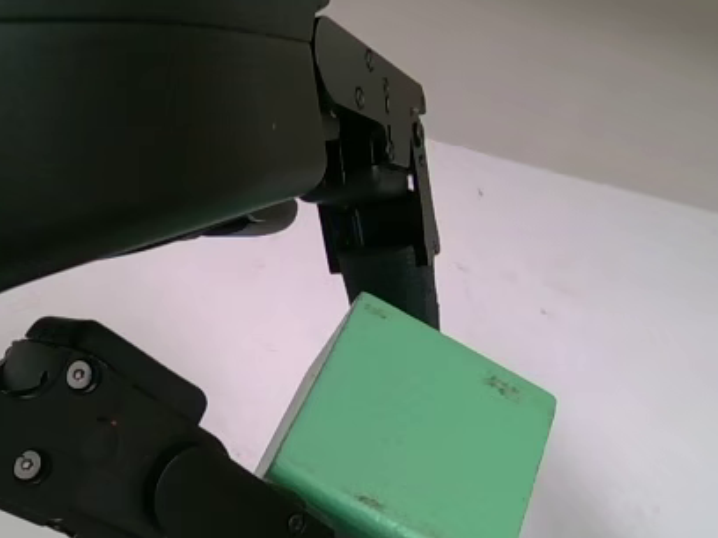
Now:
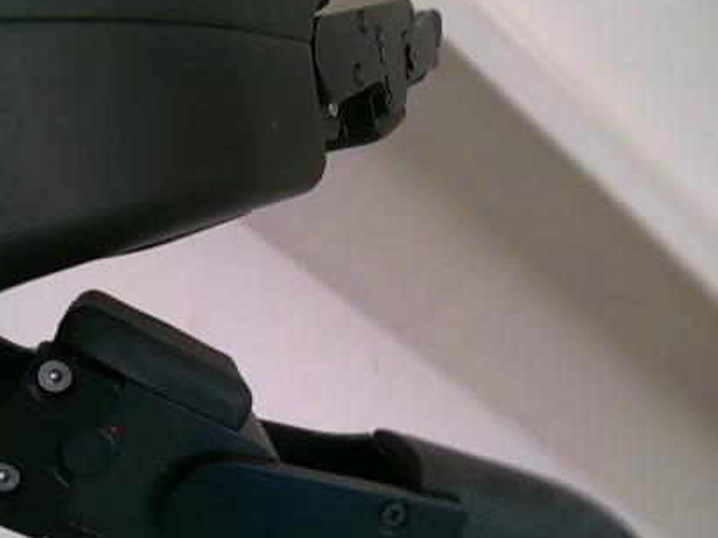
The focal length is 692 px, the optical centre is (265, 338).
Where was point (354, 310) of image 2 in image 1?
[460, 170]
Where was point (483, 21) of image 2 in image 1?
out of view
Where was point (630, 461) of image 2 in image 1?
out of view
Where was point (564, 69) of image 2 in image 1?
out of view
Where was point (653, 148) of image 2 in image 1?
out of view
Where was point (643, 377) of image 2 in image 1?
out of view
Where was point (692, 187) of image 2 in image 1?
out of view
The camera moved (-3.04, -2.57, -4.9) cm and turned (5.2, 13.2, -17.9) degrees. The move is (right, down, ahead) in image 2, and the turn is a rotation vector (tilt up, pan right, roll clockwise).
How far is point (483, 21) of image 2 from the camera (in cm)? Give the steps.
In image 1: out of view, so can't triangulate
Estimated depth ~ 48.7 cm
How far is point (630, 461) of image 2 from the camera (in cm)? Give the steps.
In image 1: out of view, so can't triangulate
Estimated depth ~ 76.1 cm
